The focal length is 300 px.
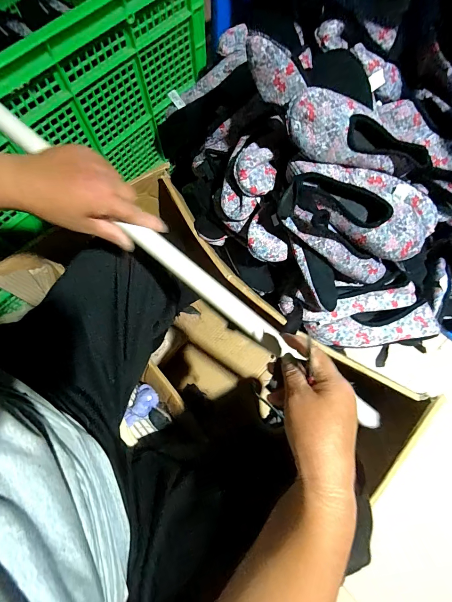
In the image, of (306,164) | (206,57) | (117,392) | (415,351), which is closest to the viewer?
(117,392)

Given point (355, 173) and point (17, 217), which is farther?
point (17, 217)

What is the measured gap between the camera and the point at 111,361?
17.08 inches

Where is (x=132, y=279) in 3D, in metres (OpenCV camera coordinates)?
(-0.134, -0.031, 0.427)

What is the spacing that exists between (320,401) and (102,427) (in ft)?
0.997

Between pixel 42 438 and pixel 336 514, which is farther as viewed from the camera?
pixel 42 438

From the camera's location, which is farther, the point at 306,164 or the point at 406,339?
the point at 406,339

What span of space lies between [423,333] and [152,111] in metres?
0.761

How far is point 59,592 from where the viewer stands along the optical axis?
0.721 ft

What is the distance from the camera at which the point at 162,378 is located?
54.8 cm

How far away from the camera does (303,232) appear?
19.77 inches

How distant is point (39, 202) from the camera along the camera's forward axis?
29.1cm

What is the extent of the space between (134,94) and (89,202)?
485 mm

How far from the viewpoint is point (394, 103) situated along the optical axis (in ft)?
1.799

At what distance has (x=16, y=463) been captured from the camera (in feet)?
0.838

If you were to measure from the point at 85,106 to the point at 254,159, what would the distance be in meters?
0.350

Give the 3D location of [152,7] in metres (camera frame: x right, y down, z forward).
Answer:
(-0.136, -0.541, 0.551)

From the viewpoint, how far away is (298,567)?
223 millimetres

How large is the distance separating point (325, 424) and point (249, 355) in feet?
1.861

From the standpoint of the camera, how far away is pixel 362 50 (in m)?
0.495

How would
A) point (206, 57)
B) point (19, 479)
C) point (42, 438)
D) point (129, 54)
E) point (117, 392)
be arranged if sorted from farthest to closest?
point (206, 57), point (129, 54), point (117, 392), point (42, 438), point (19, 479)

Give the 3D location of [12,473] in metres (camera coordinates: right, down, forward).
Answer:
(-0.179, 0.145, 0.250)

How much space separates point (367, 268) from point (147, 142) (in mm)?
598
